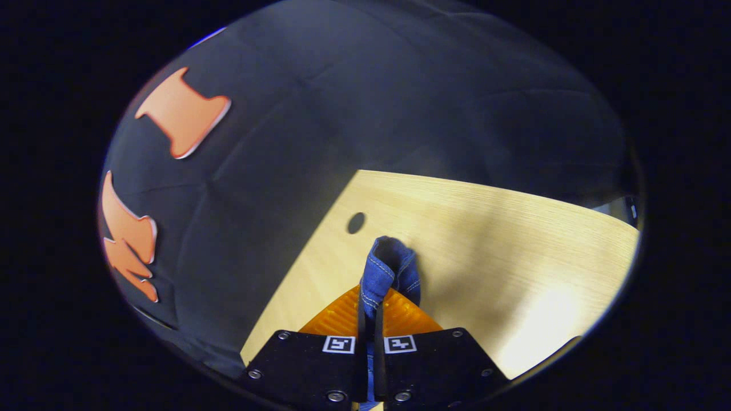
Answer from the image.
In this image, the depth of the spot at [332, 333] is roughly seven centimetres.
The distance from the camera to the spot at [412, 329] is eight centimetres.
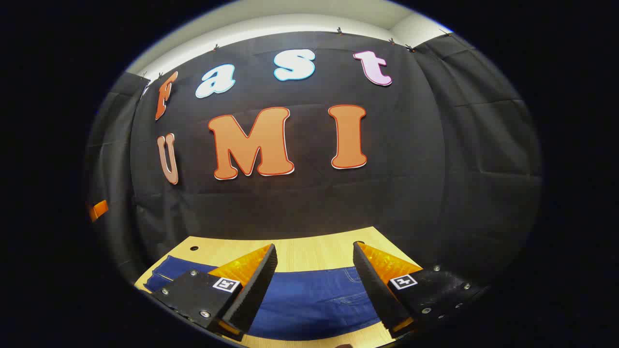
In this image, the depth of the spot at [189, 126] is roughly fifty-eight centimetres.
The distance from the camera to the spot at [435, 171] is sixty-two centimetres.
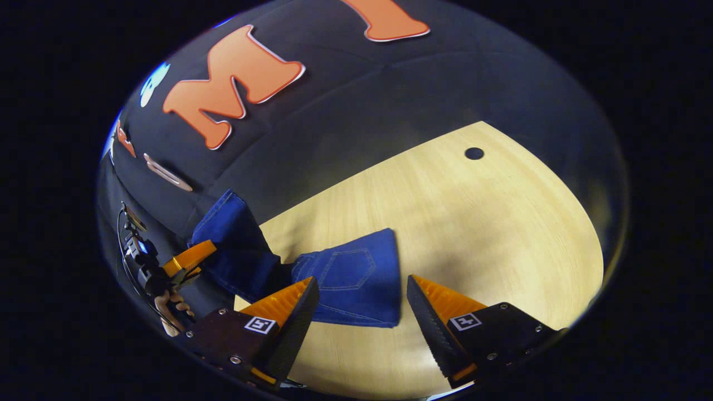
In this image, the depth of the spot at [373, 97] is roughly thirty-seven centimetres.
The distance from the camera to the spot at [451, 326] is six centimetres.
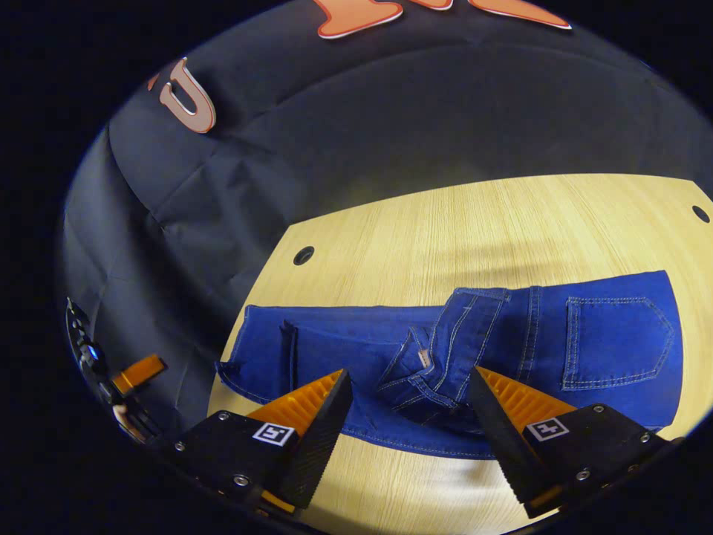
In this image, the depth of the spot at [578, 248] is roughly twenty-one centimetres.
The distance from the camera to the spot at [270, 149] is forty-four centimetres.
